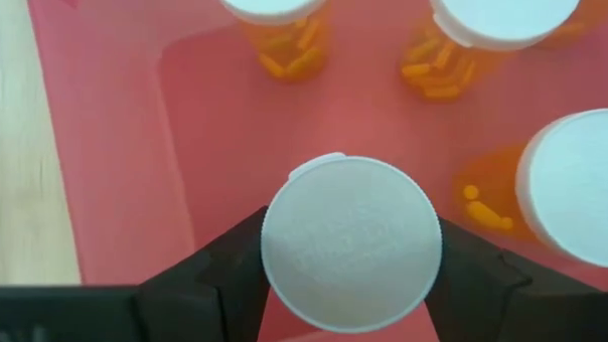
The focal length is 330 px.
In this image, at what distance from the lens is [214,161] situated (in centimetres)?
16.9

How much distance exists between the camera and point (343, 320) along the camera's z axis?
0.260 feet

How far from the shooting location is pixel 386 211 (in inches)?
3.17

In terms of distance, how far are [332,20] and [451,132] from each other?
8.5 centimetres

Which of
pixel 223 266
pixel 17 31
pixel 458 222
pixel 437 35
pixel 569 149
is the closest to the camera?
pixel 223 266

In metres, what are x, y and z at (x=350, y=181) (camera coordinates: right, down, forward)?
(0.012, 0.003, 0.081)

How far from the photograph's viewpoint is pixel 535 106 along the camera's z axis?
0.159m

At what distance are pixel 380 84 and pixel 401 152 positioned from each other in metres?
0.037

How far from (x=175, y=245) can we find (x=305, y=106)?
0.324 feet

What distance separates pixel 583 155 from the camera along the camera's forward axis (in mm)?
94

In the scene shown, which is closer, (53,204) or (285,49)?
(285,49)

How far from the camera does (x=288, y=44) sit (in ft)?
0.443

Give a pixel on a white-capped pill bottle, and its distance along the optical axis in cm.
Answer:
(349,243), 8.1 cm

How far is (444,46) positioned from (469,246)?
0.282 feet

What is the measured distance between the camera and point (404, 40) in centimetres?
16.7

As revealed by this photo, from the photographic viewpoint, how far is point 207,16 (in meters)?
0.168

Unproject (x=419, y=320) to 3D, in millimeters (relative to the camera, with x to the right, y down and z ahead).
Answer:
(56, 72, 152)
